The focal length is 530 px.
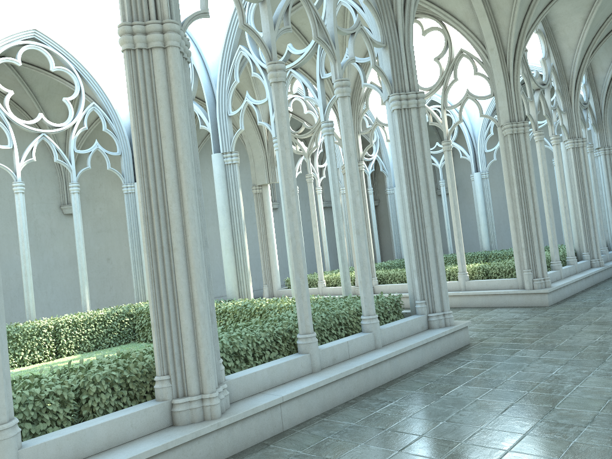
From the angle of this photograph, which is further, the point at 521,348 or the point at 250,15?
the point at 250,15

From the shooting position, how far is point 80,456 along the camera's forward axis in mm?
4147

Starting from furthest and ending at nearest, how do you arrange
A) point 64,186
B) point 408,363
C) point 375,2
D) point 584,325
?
1. point 64,186
2. point 584,325
3. point 375,2
4. point 408,363

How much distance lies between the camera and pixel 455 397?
5.80 m

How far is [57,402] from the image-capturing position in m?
4.45

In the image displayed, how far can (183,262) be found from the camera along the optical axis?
4.87 metres

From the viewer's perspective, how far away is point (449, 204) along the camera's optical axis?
26821 mm

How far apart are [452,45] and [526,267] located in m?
5.62

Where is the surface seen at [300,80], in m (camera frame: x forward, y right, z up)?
(9.97, -0.11, 2.79)

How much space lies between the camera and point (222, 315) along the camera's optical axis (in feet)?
33.7

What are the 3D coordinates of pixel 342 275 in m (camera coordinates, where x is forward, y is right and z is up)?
(9.53, 0.66, -0.83)

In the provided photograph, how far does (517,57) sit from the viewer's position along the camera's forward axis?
38.9ft

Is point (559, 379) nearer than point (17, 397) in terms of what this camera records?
No

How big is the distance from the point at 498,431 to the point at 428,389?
5.04 ft

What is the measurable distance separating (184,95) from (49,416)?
10.00 ft

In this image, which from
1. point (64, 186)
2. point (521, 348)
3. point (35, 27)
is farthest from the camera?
point (64, 186)

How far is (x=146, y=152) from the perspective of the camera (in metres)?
4.89

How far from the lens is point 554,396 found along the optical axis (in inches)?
214

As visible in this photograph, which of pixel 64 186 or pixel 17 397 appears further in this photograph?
pixel 64 186

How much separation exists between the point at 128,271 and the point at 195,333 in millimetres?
14404

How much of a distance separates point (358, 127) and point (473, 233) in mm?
13374

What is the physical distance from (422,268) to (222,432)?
4472 mm

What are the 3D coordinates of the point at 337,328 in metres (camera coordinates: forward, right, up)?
(7.36, 0.44, -1.37)
